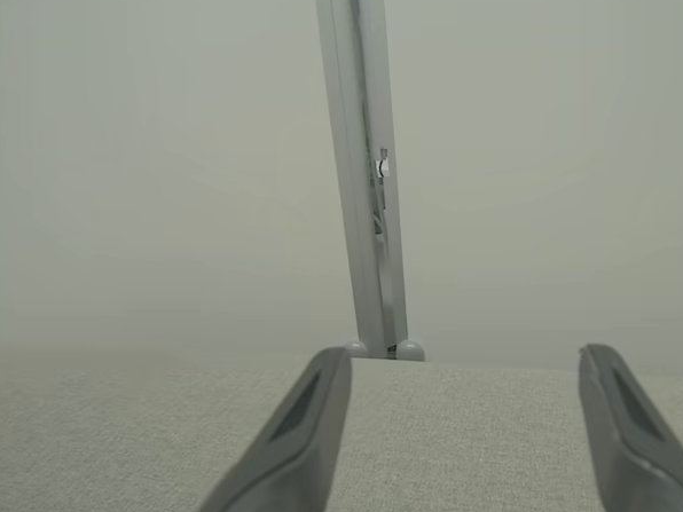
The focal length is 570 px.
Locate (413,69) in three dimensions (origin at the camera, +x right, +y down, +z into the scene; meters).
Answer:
(0.079, -0.208, 0.630)

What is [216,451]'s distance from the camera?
0.358 meters

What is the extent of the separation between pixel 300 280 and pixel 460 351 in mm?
230

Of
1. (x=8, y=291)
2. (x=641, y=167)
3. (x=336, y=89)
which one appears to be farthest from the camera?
(x=8, y=291)

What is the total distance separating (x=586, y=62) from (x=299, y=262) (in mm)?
425

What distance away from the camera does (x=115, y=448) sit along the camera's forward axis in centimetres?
37.7

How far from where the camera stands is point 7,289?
0.955m

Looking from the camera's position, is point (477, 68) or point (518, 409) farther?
point (477, 68)

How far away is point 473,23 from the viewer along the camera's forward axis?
587 millimetres

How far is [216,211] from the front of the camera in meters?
0.779

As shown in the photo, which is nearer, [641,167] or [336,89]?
[641,167]

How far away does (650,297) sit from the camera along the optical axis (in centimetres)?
60.7

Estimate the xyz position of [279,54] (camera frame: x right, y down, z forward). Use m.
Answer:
(-0.069, -0.230, 0.676)

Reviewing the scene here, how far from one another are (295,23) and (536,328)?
17.97 inches

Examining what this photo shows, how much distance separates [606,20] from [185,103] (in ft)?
1.634

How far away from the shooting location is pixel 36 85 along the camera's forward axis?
802 mm

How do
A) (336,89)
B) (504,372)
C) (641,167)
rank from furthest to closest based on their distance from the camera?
(336,89) > (641,167) > (504,372)

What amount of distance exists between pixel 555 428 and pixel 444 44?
1.421 feet

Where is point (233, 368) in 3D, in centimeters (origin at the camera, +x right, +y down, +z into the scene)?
(-8.4, 9.0, 47.5)

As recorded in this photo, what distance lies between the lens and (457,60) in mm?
607

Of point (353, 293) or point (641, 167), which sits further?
point (353, 293)

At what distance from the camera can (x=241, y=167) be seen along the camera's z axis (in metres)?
0.744

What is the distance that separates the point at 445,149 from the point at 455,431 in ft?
1.254
